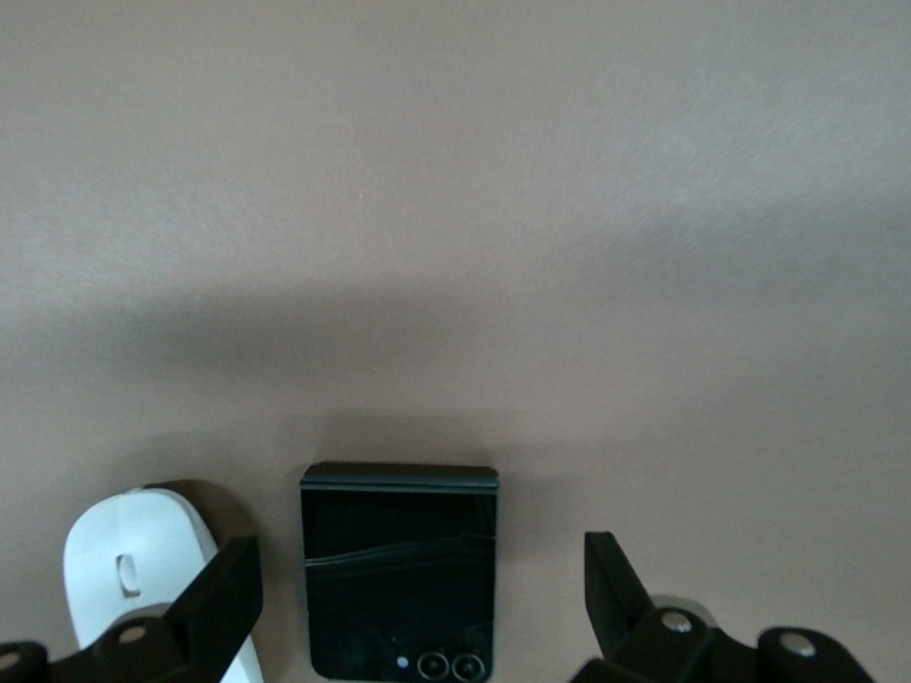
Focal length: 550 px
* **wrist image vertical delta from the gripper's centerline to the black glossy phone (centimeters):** down 3
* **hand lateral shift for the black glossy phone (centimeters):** left 1
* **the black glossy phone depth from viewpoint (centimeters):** 20
